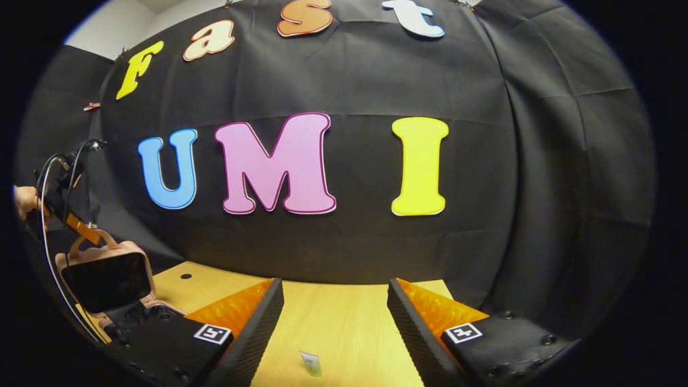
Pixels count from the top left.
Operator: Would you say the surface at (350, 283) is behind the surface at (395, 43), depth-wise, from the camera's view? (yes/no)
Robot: Yes.
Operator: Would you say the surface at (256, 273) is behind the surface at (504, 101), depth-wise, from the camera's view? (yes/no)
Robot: Yes.
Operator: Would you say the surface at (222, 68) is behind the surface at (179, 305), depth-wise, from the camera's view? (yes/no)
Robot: Yes.
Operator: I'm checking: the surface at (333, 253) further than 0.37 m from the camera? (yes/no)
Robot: Yes.
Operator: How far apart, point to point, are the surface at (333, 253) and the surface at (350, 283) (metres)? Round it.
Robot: Roughly 0.16 m.
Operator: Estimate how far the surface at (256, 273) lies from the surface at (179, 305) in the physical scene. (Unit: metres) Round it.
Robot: Roughly 0.34 m.
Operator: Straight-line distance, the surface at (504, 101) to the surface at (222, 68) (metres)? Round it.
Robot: Roughly 1.00 m.
